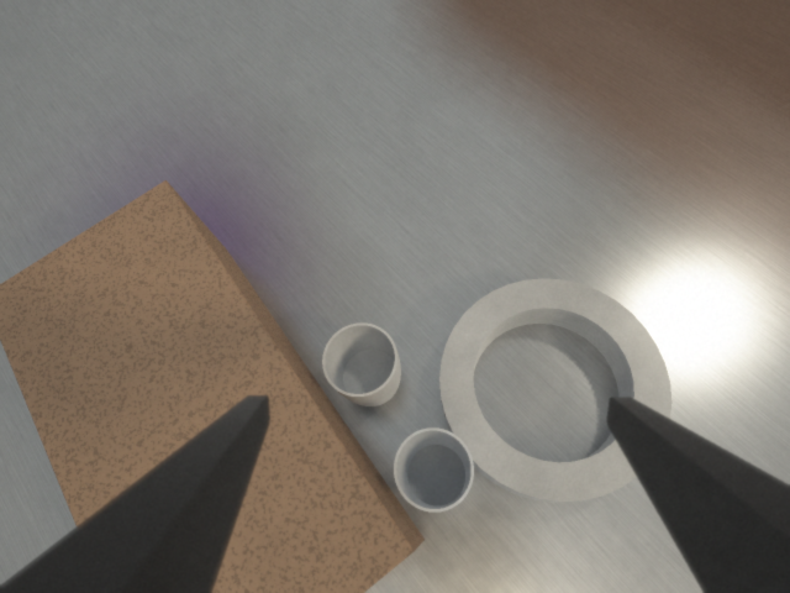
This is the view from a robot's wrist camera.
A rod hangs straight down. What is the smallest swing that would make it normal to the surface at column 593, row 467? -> ~0 degrees
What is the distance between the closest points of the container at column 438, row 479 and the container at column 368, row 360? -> ~1 in
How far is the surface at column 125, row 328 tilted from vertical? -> ~90 degrees
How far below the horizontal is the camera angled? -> ~67 degrees
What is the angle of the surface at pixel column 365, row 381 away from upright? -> ~90 degrees
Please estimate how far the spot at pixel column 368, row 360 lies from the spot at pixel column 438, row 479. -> ~3 in
